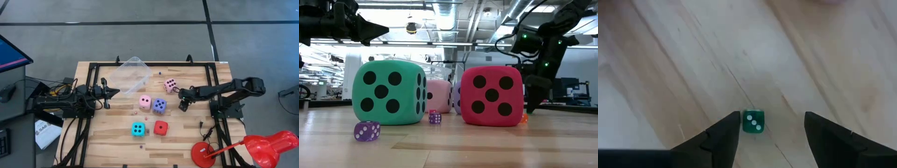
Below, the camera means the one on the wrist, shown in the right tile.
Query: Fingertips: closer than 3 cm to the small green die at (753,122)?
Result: yep
